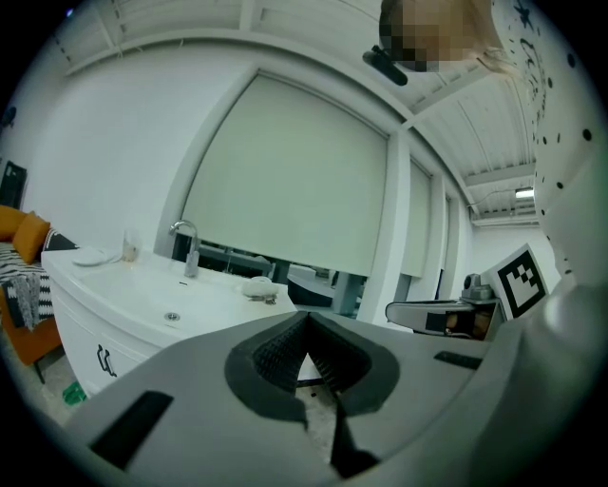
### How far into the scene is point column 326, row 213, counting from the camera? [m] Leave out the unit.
1.054

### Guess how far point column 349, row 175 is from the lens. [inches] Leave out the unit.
44.1

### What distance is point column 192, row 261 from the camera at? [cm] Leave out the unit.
53.7

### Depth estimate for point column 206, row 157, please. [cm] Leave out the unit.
77.1

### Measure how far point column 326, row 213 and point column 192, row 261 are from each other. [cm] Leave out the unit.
88.9

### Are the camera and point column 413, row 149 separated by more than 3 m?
nope

